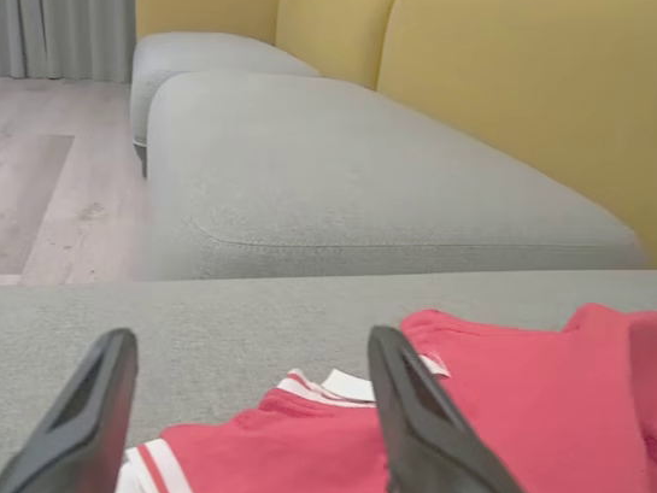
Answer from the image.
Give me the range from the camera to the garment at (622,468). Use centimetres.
Roughly 19.5 centimetres
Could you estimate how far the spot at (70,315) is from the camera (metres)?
Roughly 0.335 metres
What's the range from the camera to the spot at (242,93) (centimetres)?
Roughly 116.8 centimetres
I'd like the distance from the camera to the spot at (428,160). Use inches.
Roughly 32.0 inches
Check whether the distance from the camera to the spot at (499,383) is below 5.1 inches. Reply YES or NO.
NO
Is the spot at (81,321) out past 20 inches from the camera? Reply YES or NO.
NO
